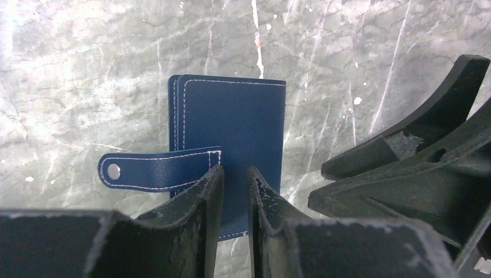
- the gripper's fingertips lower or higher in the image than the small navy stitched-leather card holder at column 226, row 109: lower
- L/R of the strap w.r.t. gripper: left
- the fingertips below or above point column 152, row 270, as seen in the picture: above
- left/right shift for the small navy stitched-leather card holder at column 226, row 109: left by 0.5cm
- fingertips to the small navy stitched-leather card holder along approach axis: 2.8cm
